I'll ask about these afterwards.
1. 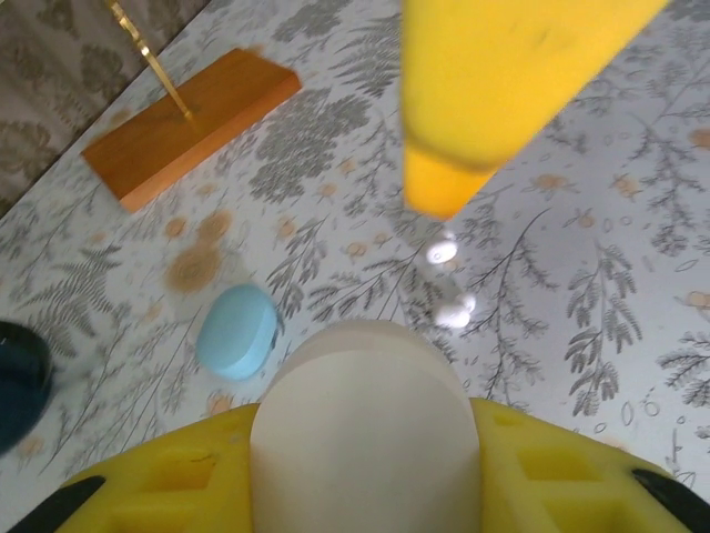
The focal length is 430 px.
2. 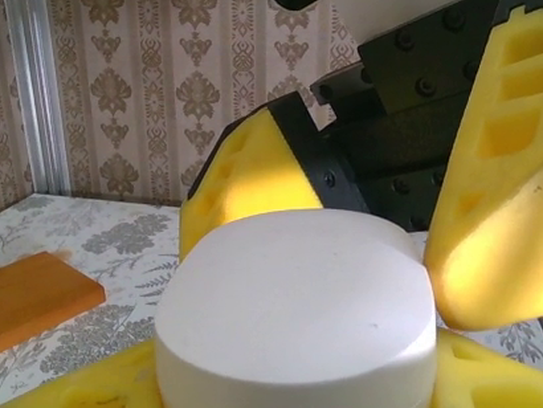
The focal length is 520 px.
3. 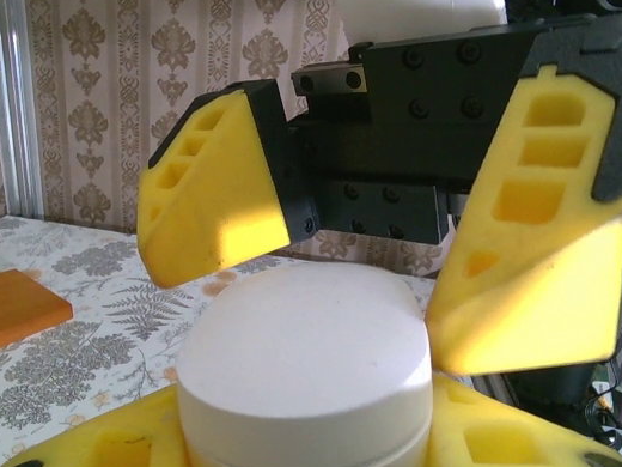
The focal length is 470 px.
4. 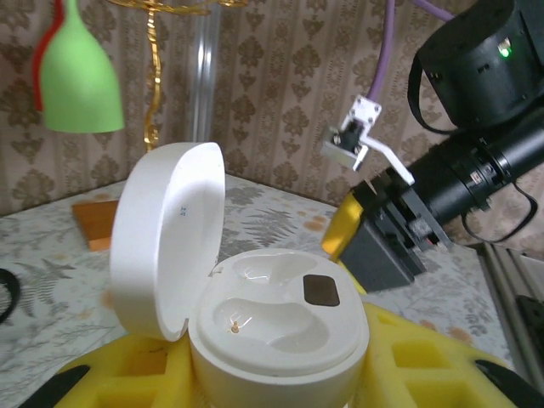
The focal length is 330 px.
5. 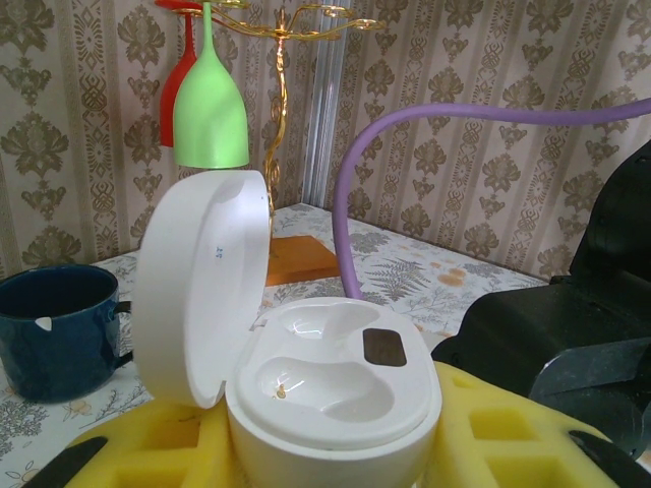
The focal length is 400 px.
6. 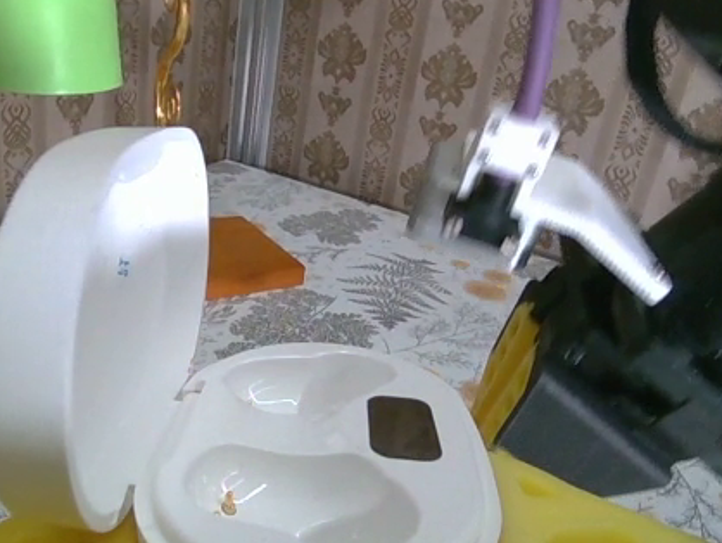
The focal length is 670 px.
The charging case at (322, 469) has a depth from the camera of 7.2 centimeters.
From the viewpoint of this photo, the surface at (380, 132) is 84.4 centimeters away.
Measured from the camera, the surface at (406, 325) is 55.3 centimeters away.
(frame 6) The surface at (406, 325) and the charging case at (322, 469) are 48.4 centimeters apart.
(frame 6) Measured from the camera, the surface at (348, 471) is 7.2 centimeters away.
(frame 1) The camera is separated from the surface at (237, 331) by 25.8 centimeters.
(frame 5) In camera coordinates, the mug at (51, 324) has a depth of 28.8 centimeters.
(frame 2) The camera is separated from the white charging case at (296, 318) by 6.6 centimeters.
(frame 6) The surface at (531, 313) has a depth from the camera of 25.9 centimeters.
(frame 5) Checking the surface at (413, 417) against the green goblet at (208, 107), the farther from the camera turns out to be the green goblet at (208, 107).
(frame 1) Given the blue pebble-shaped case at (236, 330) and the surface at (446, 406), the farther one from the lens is the blue pebble-shaped case at (236, 330).
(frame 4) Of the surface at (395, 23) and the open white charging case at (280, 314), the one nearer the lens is the open white charging case at (280, 314).
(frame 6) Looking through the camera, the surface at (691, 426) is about 19.8 centimeters away.
